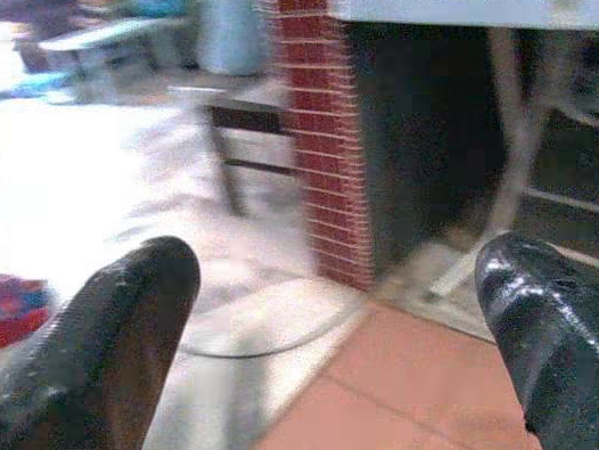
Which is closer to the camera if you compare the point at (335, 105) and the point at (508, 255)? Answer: That would be the point at (508, 255).
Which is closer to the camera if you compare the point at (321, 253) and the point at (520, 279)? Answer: That would be the point at (520, 279).
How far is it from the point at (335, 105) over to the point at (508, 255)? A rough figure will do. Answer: That's roughly 86 centimetres.
